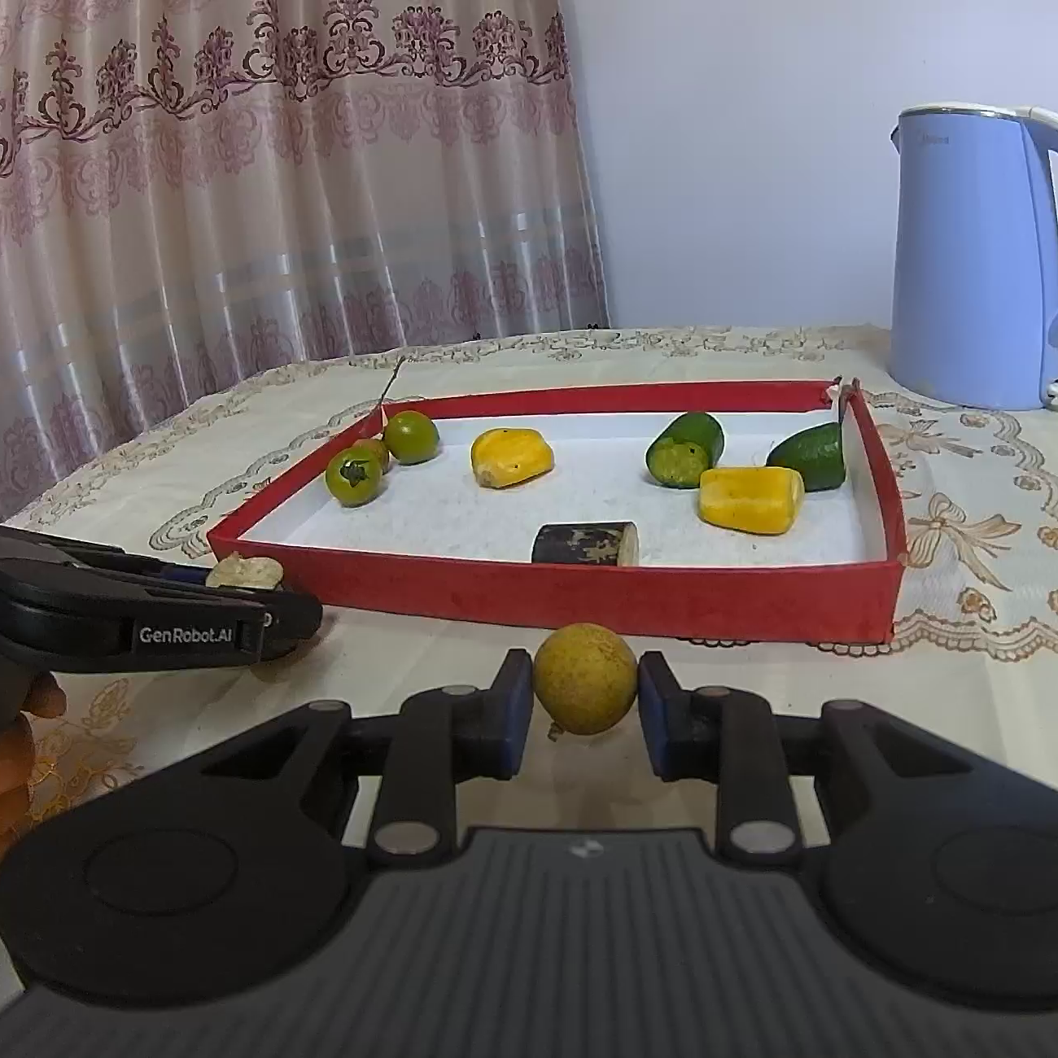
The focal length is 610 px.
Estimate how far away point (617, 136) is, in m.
1.189
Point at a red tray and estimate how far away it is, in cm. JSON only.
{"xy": [604, 599], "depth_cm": 21.1}
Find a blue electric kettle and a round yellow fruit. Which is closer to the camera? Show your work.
Blue electric kettle: at (986, 261), depth ≈ 33.6 cm
Round yellow fruit: at (585, 680), depth ≈ 13.3 cm
Depths: 13.3 < 33.6
Closer: round yellow fruit
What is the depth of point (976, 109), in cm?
28.8
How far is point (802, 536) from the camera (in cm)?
25.8
